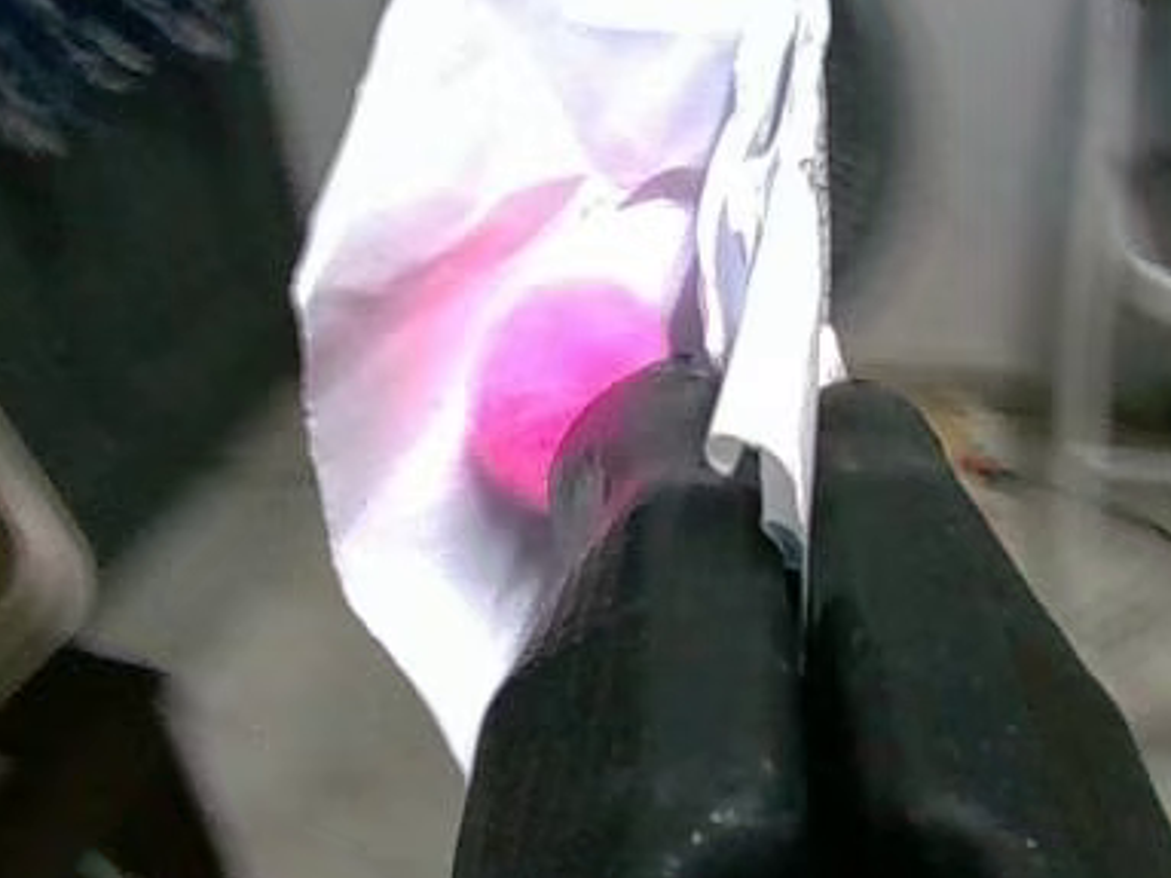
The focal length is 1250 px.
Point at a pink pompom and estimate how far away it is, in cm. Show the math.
Location: (570, 344)
Endpoints: (483, 468), (620, 289)
Span in pixels = √((620 − 483)² + (468 − 289)²) = 225 px
Physical span ≈ 2.1 cm
Depth = focal length × physical span ÷ span in pixels = 1250 × 2.1 ÷ 225 = 11.7 cm
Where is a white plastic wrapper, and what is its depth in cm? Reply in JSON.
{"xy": [588, 105], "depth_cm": 11.8}
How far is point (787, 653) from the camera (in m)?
0.063
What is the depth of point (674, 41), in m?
0.118
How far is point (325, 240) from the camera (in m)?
0.117
